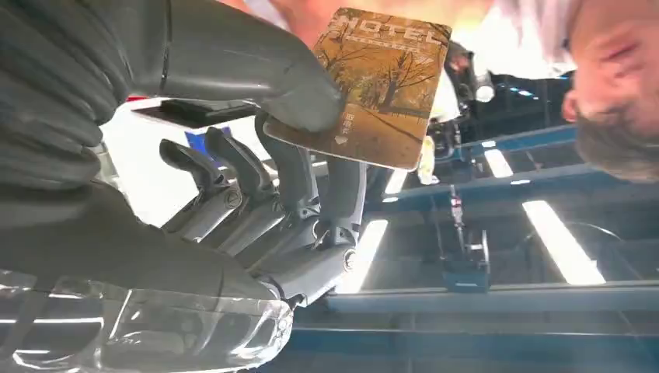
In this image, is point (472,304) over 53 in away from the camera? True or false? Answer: True.
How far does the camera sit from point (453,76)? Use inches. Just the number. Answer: 74.9
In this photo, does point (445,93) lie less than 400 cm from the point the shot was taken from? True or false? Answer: True.
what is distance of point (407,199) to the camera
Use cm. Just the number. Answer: 456.1
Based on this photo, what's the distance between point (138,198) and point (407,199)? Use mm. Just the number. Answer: 3179
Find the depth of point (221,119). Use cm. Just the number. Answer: 122.6
